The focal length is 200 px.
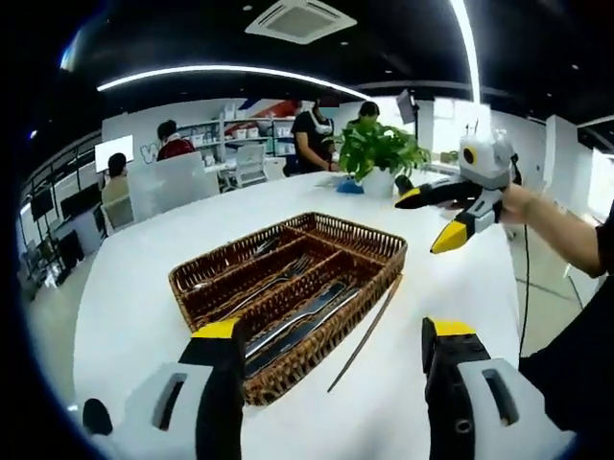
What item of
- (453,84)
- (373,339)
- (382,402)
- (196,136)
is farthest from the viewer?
(196,136)

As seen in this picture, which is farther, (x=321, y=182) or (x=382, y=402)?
(x=321, y=182)

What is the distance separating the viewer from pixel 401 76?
10.704 ft

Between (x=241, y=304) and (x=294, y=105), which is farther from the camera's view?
(x=294, y=105)

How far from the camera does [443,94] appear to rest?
341.2 centimetres

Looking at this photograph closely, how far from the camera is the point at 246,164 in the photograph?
7.712 feet

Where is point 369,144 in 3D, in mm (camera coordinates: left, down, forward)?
(-148, -315, 636)

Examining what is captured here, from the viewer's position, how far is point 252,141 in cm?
435.4

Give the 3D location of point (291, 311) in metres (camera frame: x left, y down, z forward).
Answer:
(0.048, 0.104, 0.261)

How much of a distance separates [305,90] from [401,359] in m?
5.824

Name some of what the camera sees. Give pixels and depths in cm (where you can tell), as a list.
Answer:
- potted plant [379, 153]: 64.0 cm
- wicker tray [379, 247]: 38.2 cm
- thin brown stick [368, 331]: 23.5 cm
- white table [125, 287]

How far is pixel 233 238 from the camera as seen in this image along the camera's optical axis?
1.575 ft

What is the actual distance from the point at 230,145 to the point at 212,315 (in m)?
4.992

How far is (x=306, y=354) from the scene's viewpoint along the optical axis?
0.549ft

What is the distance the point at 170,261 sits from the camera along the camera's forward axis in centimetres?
37.3

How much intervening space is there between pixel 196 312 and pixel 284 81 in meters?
5.361

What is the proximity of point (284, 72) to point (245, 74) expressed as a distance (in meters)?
0.880

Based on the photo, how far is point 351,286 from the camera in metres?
0.307
